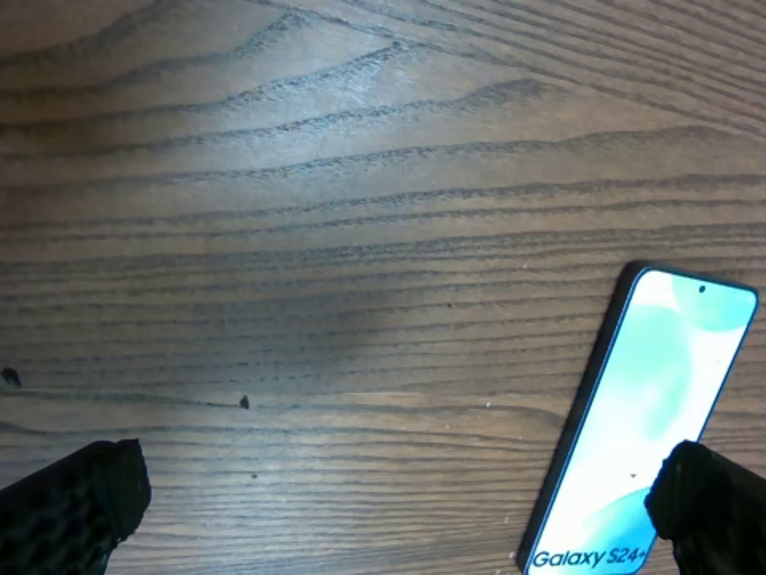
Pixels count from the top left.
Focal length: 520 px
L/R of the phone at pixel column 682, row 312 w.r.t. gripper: right
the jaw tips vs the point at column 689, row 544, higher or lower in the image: higher
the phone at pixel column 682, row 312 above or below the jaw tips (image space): above
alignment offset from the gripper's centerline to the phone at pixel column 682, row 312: right: 0.128 m; down: 0.033 m
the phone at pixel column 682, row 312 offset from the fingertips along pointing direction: 0.121 m
